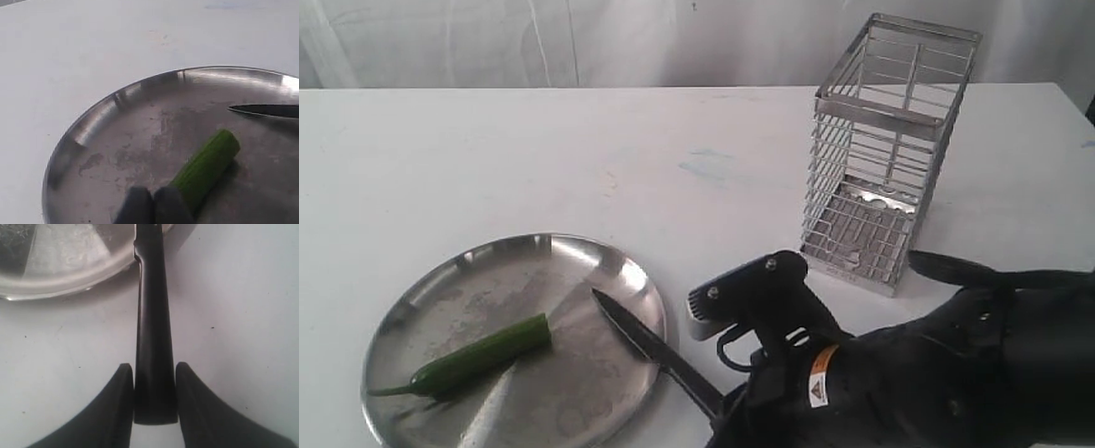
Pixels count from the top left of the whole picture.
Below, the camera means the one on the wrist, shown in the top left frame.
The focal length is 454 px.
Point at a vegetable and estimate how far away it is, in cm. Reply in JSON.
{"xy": [205, 169], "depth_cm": 32.1}
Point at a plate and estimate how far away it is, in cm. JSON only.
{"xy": [82, 129], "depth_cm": 38.7}
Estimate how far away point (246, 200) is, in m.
0.32
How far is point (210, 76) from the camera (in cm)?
44.0
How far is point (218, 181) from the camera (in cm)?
33.4
